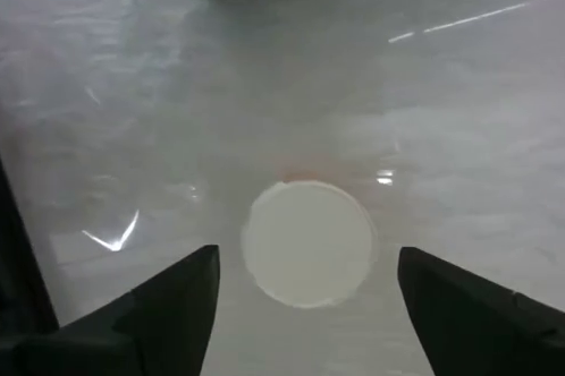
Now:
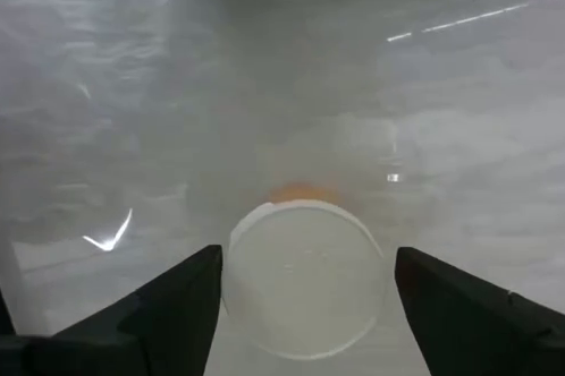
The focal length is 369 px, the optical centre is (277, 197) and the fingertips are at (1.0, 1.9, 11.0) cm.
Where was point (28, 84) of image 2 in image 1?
[64, 90]
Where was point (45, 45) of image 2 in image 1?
[79, 58]
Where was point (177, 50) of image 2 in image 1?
[191, 57]
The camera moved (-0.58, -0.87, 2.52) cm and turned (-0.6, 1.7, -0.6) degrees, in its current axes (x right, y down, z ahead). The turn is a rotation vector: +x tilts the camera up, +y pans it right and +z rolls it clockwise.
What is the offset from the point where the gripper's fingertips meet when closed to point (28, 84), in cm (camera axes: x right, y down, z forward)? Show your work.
Same point in image 1: (64, 90)
Lens distortion: small
With the camera's turn undone = (64, 90) rotated by (0.6, -1.7, 0.6) degrees = (50, 82)
Parallax in x = 50 - 28 = 22 px
Pixels from centre = 50 - 277 = -227 px
Depth = (focal length * move right - pixels from centre * move ahead) / parallax = (369 * (-0.58) - (-227) * 2.52) / 22 = (-214.02 - (-572.04)) / 22 = 358.02 / 22 = 16.3 cm
Right of the camera ~ -11.2 cm
Down from the camera ~ -5.1 cm
From the fingertips = (right, down, depth) - fingertips = (-11.2, -5.1, 16.3) - (1.0, 1.9, 11.0) = (-12.2, -7.0, 5.3) cm
Between the fingers? no
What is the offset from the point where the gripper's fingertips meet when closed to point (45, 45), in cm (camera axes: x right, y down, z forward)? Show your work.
Same point in image 1: (79, 58)
Lens distortion: small
With the camera's turn undone = (79, 58) rotated by (0.6, -1.7, 0.6) degrees = (65, 49)
Parallax in x = 65 - 45 = 20 px
Pixels from centre = 65 - 277 = -212 px
Depth = (focal length * move right - pixels from centre * move ahead) / parallax = (369 * (-0.58) - (-212) * 2.52) / 20 = (-214.02 - (-534.24)) / 20 = 320.22 / 20 = 16.0 cm
Right of the camera ~ -10.2 cm
Down from the camera ~ -6.7 cm
From the fingertips = (right, down, depth) - fingertips = (-10.2, -6.7, 16.0) - (1.0, 1.9, 11.0) = (-11.2, -8.6, 5.0) cm
Between the fingers? no
